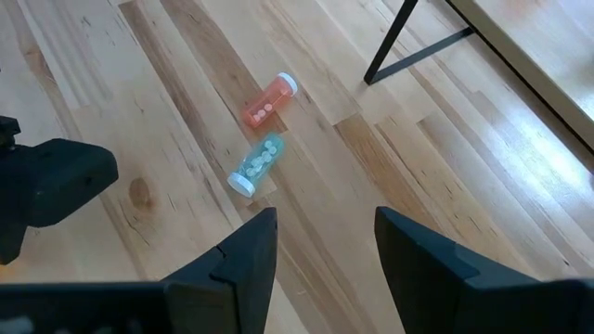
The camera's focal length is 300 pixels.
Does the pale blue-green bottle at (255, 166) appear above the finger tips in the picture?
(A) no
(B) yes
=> (B)
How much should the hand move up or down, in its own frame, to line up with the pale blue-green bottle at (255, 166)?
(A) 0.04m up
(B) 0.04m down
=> (B)
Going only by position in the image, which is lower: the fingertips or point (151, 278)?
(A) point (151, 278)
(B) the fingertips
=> (A)
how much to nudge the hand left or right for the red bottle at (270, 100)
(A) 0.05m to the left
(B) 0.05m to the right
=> (A)
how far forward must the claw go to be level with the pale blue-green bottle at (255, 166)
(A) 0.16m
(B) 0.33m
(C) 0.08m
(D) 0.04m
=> (A)
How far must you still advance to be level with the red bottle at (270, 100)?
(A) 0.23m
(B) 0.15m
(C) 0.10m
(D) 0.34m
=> (A)
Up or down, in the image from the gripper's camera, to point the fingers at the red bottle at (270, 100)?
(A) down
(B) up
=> (B)
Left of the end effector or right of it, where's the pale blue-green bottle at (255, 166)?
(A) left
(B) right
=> (A)
